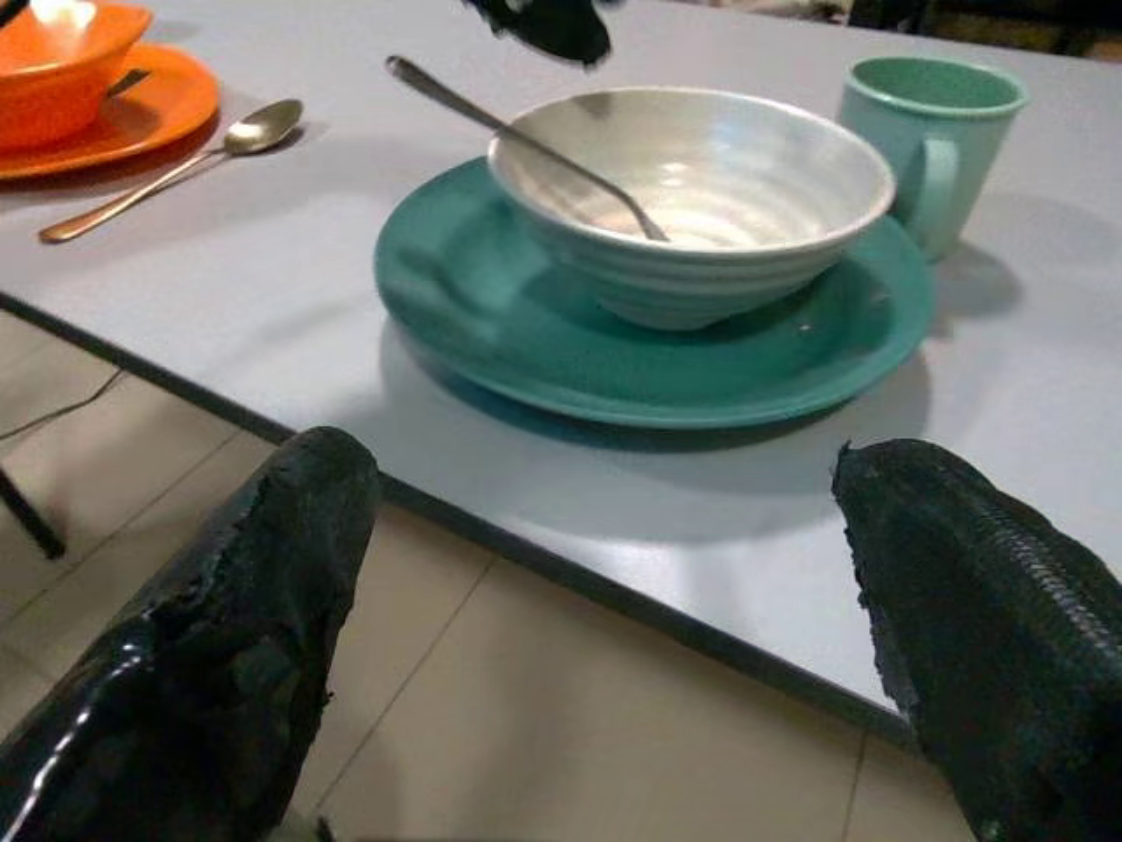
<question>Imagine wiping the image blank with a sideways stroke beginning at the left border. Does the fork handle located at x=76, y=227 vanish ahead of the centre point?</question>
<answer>yes</answer>
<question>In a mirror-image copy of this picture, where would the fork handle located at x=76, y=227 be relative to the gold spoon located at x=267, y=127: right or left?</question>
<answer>right</answer>
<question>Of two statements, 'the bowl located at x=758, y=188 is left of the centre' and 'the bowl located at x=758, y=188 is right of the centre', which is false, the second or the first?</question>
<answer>the first</answer>
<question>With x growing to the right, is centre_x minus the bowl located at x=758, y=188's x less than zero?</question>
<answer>yes</answer>
